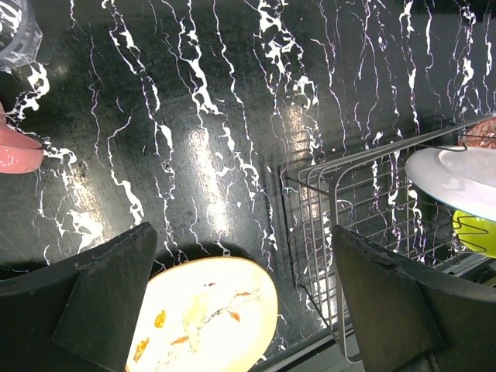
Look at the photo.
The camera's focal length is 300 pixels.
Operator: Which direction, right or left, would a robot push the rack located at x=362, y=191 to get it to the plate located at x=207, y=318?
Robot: left
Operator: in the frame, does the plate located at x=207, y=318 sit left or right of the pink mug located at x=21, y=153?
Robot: right
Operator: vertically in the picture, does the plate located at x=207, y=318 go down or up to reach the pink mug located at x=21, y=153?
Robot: up
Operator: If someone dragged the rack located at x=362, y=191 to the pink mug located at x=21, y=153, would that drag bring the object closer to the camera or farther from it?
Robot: closer
